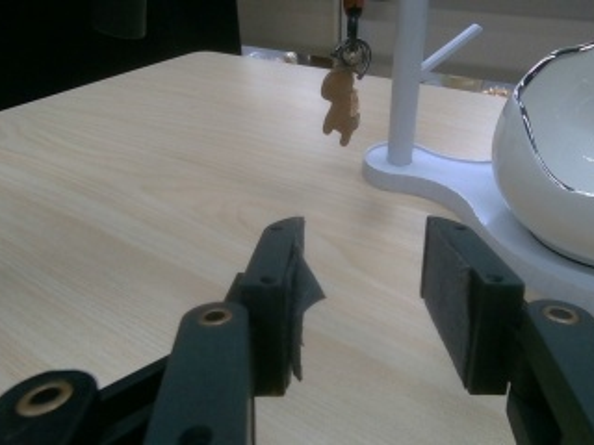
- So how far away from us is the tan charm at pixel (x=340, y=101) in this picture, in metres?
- 0.282 metres
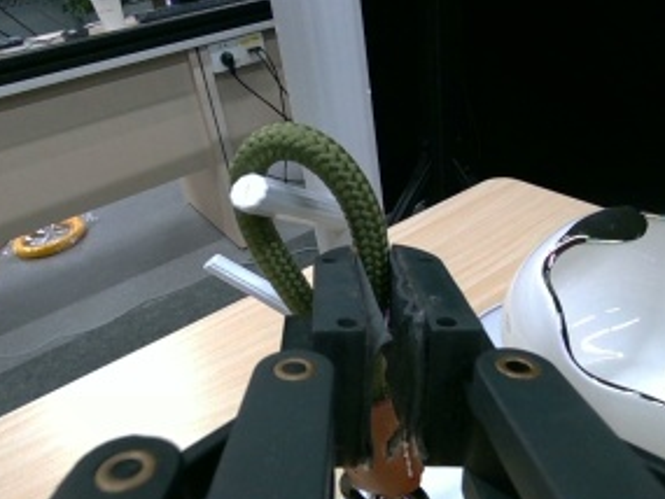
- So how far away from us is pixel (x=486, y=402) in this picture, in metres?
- 0.067 metres
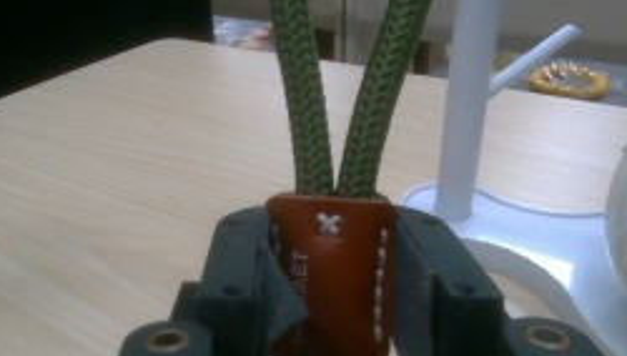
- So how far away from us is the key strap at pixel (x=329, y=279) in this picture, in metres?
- 0.085 metres
